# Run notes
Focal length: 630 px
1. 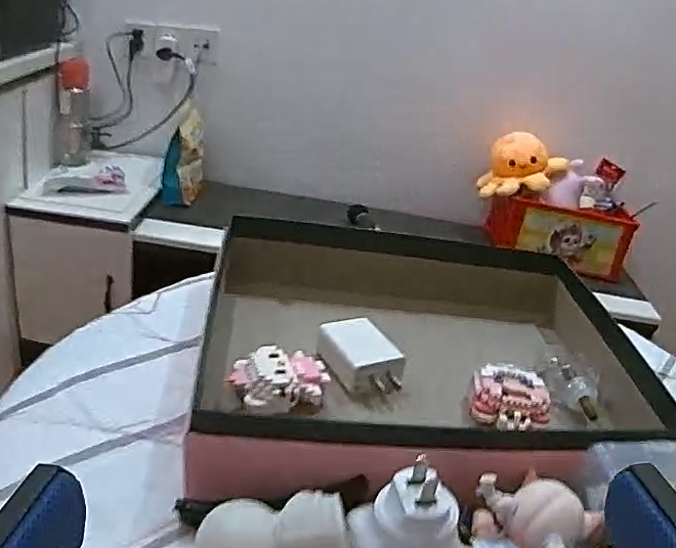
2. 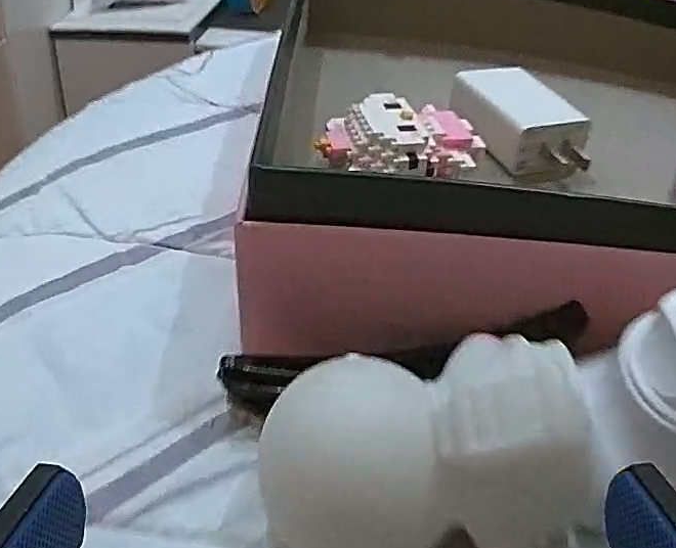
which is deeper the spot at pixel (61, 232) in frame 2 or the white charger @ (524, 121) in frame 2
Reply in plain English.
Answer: Checking the spot at pixel (61, 232) in frame 2 against the white charger @ (524, 121) in frame 2, the farther from the camera turns out to be the white charger @ (524, 121) in frame 2.
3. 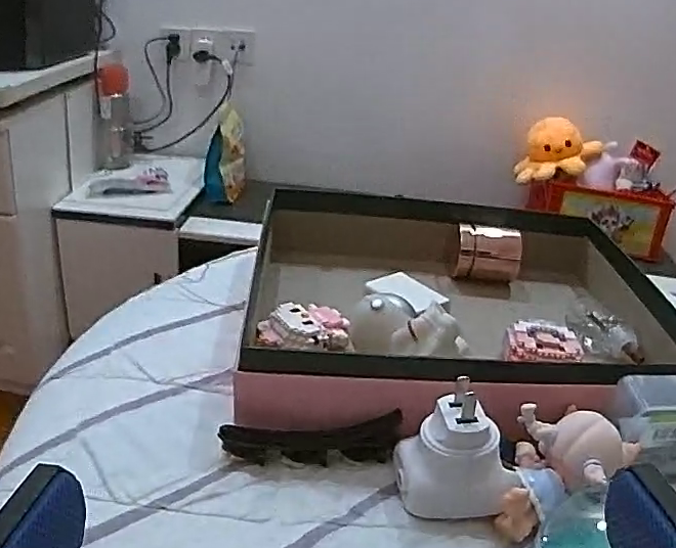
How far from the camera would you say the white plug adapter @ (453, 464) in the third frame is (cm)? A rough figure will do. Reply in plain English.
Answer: Seen from the camera, the white plug adapter @ (453, 464) in the third frame lies at a depth of 28 centimetres.
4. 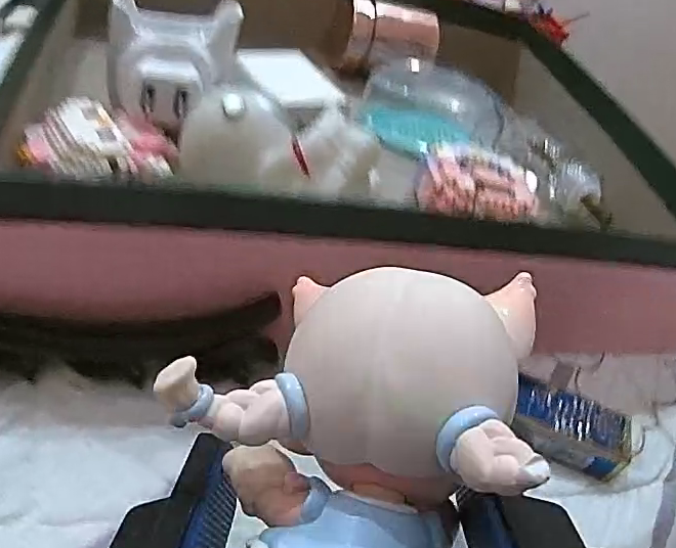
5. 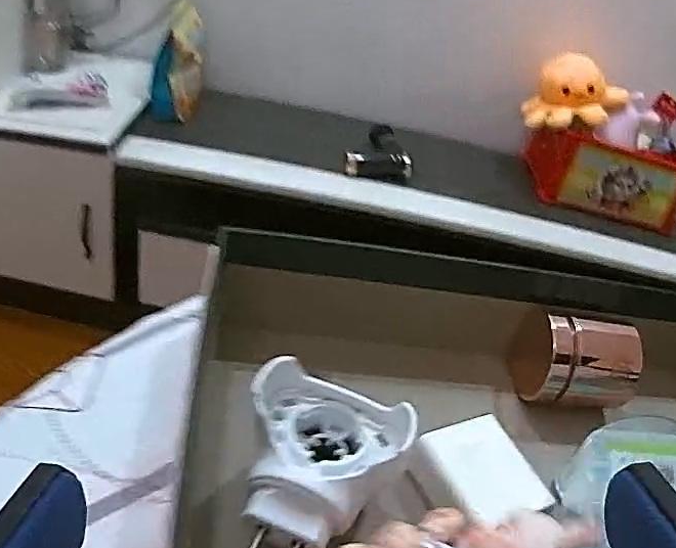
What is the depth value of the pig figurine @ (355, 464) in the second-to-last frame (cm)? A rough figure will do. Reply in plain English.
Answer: The z-distance from the camera to the pig figurine @ (355, 464) in the second-to-last frame is 10 centimetres.
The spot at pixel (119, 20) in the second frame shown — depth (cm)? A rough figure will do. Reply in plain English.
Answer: The scene depth at the spot at pixel (119, 20) in the second frame shown is 109 centimetres.
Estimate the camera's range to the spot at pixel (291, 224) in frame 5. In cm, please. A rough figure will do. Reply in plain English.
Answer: The spot at pixel (291, 224) in frame 5 is at a depth of 110 centimetres.
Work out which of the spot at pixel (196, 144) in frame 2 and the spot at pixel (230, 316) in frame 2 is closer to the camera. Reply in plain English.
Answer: Of the spot at pixel (196, 144) in frame 2 and the spot at pixel (230, 316) in frame 2, nearest the camera position is the spot at pixel (230, 316) in frame 2.
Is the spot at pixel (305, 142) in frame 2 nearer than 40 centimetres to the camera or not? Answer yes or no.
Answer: Yes.
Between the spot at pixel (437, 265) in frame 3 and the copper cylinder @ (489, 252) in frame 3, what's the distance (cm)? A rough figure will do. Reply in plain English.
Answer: Measured point to point, the spot at pixel (437, 265) in frame 3 and the copper cylinder @ (489, 252) in frame 3 are 5 centimetres apart.
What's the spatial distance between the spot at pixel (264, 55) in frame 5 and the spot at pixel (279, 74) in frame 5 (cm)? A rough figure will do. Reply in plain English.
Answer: The estimated distance from the spot at pixel (279, 74) in frame 5 to the spot at pixel (264, 55) in frame 5 is 5 centimetres.
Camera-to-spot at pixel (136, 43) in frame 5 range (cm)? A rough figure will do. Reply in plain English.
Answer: The scene depth at the spot at pixel (136, 43) in frame 5 is 127 centimetres.
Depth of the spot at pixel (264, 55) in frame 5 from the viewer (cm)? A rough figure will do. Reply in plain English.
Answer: Looking through the camera, the spot at pixel (264, 55) in frame 5 is about 129 centimetres away.
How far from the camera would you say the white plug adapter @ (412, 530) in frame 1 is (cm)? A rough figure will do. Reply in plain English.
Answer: Measured from the camera, the white plug adapter @ (412, 530) in frame 1 is 25 centimetres away.
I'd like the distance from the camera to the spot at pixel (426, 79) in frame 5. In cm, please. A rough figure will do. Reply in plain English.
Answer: The z-distance from the camera to the spot at pixel (426, 79) in frame 5 is 130 centimetres.
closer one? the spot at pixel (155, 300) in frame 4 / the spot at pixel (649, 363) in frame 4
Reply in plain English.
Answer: Comparing the spot at pixel (155, 300) in frame 4 and the spot at pixel (649, 363) in frame 4, the smaller distance from the camera belongs to the spot at pixel (155, 300) in frame 4.
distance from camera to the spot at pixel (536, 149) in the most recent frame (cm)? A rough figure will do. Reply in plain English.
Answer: As far as I can tell, the spot at pixel (536, 149) in the most recent frame is 130 centimetres from the camera.
